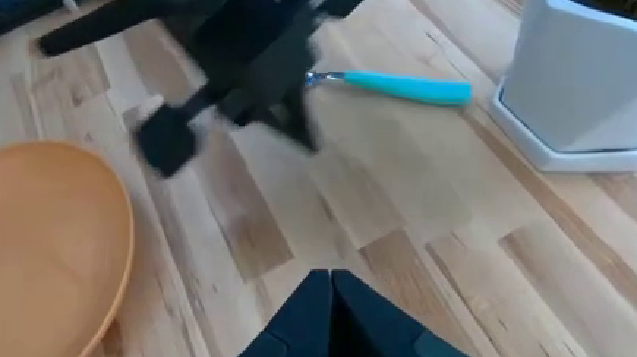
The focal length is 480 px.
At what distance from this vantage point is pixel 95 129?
0.474 m

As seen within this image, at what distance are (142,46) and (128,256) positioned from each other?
0.280m

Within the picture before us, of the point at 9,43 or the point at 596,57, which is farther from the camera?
the point at 9,43

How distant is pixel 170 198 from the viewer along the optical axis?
415 millimetres

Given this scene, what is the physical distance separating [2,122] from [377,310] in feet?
1.834

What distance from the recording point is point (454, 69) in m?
0.449

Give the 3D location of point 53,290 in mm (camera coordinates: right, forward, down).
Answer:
(-225, 381, 95)

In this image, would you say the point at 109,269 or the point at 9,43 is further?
the point at 9,43

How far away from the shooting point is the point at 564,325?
319 mm

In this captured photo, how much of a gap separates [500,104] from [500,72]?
0.061m

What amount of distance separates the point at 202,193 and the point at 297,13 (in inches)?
7.75

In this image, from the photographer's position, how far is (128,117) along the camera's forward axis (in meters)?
0.476

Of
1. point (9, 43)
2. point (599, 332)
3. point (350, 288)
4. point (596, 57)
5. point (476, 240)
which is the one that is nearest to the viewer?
point (350, 288)

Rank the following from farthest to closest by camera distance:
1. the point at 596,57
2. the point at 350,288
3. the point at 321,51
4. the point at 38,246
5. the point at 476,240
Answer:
the point at 321,51, the point at 38,246, the point at 476,240, the point at 596,57, the point at 350,288

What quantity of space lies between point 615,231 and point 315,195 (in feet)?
0.725

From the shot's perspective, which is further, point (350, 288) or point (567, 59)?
point (567, 59)

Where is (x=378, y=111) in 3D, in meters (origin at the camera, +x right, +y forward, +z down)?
(0.053, 0.435, -0.059)

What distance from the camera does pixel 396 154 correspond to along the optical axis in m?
0.408

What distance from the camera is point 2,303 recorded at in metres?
0.380

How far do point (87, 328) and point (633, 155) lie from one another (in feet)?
1.400

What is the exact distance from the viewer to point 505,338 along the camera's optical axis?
1.047 feet

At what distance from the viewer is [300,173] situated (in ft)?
1.347

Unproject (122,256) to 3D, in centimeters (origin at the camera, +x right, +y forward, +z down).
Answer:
(-15.9, 37.1, 6.3)
